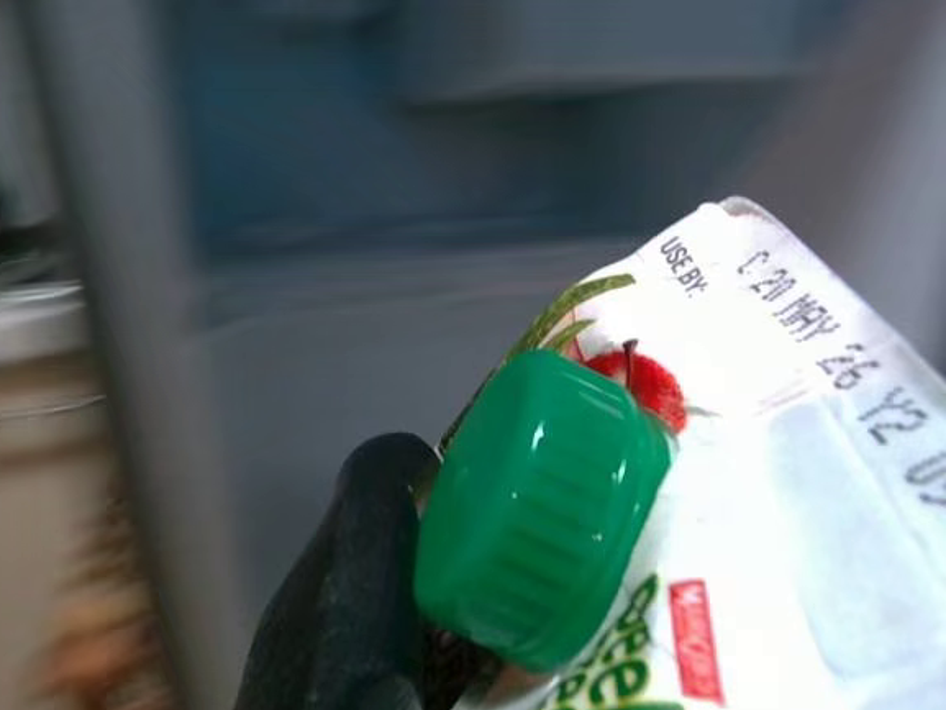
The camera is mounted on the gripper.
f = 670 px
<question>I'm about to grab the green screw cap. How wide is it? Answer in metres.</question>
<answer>0.020 m.</answer>
